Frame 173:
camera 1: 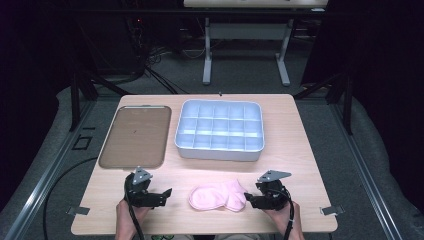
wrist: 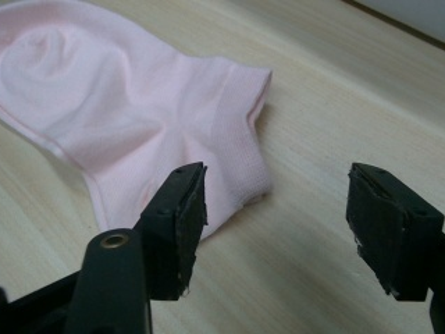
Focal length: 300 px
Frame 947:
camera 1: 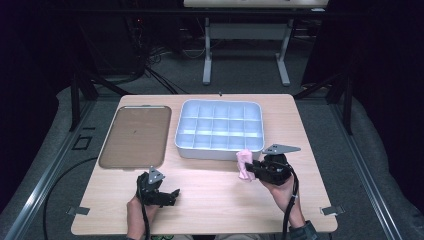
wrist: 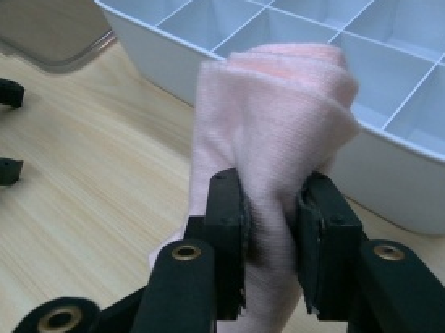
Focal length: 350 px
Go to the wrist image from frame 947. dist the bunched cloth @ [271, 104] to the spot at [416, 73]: 17 centimetres
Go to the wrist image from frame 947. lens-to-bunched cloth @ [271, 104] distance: 8 centimetres
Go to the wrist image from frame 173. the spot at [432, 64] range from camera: 15 centimetres
